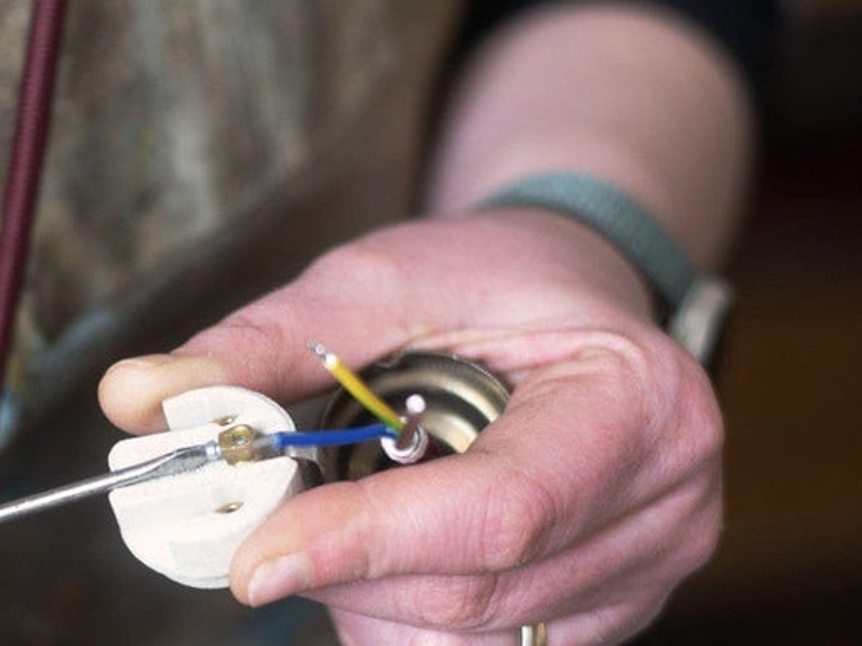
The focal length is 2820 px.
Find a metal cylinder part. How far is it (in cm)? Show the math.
Position in the image: (440, 406)
Opposite edges: (321, 453), (497, 378)
Size in the image = √((497 − 321)² + (453 − 378)²) = 191 px
Real size ≈ 3.5 cm
Depth = focal length × real size ÷ size in the image = 2820 × 3.5 ÷ 191 = 51.7 cm
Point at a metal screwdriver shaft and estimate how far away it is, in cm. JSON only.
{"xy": [10, 512], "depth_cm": 46.4}
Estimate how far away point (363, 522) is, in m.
0.453
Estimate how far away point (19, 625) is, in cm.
58.1
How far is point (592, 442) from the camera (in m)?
0.482
